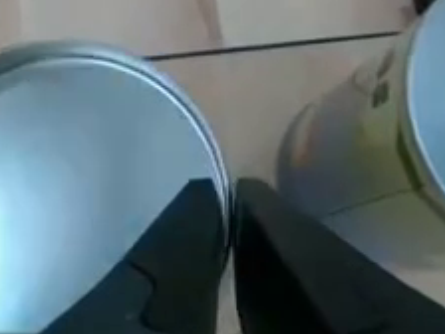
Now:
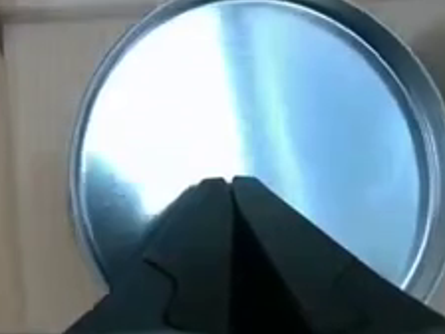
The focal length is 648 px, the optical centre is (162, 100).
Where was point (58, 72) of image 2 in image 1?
hidden
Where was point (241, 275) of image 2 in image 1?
on the gripper
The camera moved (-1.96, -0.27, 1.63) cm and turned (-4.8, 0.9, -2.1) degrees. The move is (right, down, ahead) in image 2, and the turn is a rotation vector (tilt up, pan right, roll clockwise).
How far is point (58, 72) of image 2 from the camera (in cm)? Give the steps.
Same point in image 1: hidden, so can't triangulate
Estimated depth ≈ 20.7 cm
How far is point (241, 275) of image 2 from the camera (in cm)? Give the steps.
Same point in image 1: it moves with the camera, so can't triangulate
Estimated depth ≈ 8.7 cm
